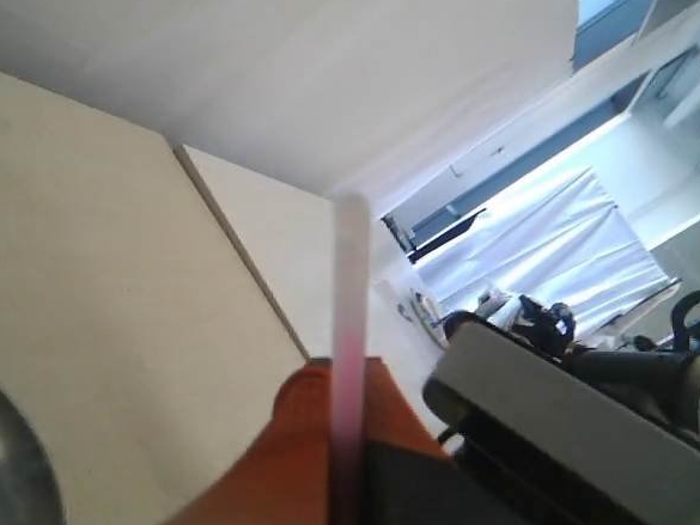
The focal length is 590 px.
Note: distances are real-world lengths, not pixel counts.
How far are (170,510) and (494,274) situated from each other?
10.311 ft

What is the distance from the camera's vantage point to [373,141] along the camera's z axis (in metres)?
1.392

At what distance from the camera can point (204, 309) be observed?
0.729m

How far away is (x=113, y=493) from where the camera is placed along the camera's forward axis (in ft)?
1.450

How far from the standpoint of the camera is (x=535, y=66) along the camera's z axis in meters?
1.503

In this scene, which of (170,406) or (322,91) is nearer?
(170,406)

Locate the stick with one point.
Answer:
(350,377)

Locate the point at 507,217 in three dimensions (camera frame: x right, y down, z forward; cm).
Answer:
(94.1, -27.2, 352.1)

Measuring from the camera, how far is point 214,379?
2.137 ft

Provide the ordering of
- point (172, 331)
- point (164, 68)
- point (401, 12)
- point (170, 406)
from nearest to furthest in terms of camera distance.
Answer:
point (170, 406) → point (172, 331) → point (164, 68) → point (401, 12)

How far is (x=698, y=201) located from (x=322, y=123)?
320.7cm

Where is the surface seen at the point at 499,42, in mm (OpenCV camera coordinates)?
(329, -485, 1292)

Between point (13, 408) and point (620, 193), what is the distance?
12.514 feet

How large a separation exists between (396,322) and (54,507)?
1.112 m

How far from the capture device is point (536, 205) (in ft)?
11.535

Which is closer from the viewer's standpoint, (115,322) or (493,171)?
(115,322)

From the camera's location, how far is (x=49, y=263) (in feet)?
1.765

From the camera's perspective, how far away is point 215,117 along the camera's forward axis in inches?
39.36
